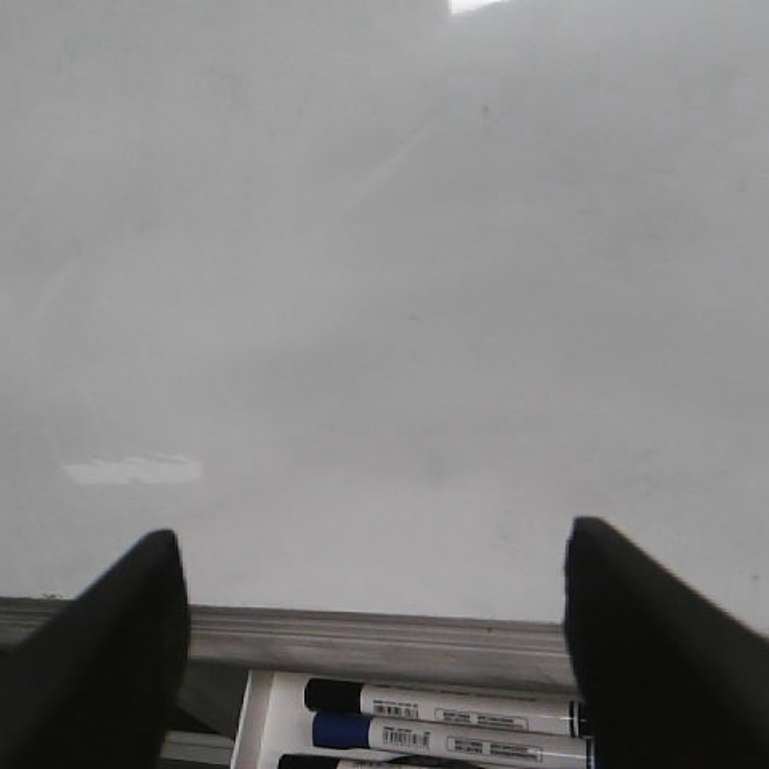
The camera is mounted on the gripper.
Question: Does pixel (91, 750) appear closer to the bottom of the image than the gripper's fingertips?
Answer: Yes.

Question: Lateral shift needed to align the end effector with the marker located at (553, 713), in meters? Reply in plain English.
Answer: The lateral shift required before the jaws line up with the marker located at (553, 713) is 0.055 m to the right.

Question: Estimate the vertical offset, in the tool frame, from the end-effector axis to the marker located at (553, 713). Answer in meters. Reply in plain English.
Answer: The up/down move of the end effector in its own frame that lines it up with the marker located at (553, 713) is 0.113 m down.

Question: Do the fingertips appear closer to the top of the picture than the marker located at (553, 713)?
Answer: Yes.

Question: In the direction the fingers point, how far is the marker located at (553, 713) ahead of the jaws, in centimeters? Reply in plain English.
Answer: In the gripper's forward direction, the gap from the tips to the marker located at (553, 713) measures 9.0 cm.

